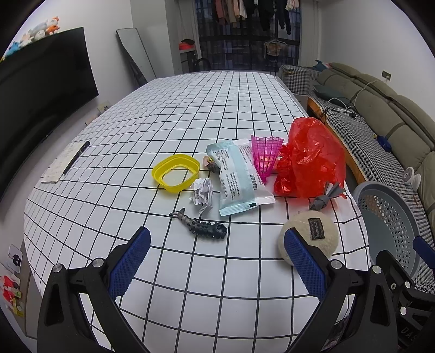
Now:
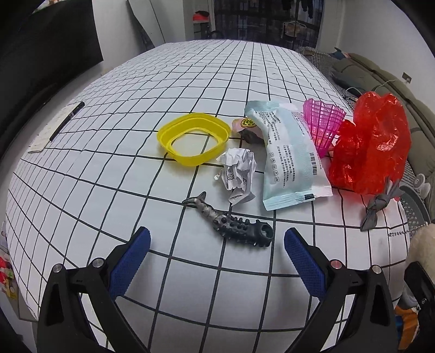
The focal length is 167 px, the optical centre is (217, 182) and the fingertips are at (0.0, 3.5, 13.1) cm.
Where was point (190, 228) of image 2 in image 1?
[174, 231]
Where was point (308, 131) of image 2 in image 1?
[251, 159]
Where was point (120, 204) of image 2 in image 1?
[129, 220]
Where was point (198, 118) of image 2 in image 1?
[180, 158]
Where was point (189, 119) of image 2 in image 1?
[174, 158]
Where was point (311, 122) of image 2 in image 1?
[254, 152]
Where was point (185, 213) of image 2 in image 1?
[171, 222]
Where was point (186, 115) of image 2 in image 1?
[171, 156]
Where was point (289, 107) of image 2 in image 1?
[240, 143]
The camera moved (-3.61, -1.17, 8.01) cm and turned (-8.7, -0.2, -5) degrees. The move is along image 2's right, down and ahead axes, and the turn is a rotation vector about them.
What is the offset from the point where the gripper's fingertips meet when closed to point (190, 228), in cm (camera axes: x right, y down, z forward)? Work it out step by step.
Same point in image 1: (174, 231)
Lens distortion: too large to triangulate
Depth ~ 13.2 cm
Right of the camera ~ -2.2 cm
Down from the camera ~ 3.8 cm
Offset = (right, down, depth) - fingertips = (-2.2, 3.8, 13.2) - (0.0, 3.5, 13.1) = (-2.2, 0.3, 0.1) cm
Would the fingertips close on that exact spot? maybe
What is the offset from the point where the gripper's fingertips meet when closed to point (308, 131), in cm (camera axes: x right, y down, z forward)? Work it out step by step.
Same point in image 1: (251, 159)
Lens distortion: too large to triangulate
Depth ~ 13.9 cm
Right of the camera ~ 8.8 cm
Down from the camera ~ -4.9 cm
Offset = (right, down, depth) - fingertips = (8.8, -4.9, 13.9) - (0.0, 3.5, 13.1) = (8.8, -8.4, 0.8) cm
Would the fingertips close on that exact spot? no
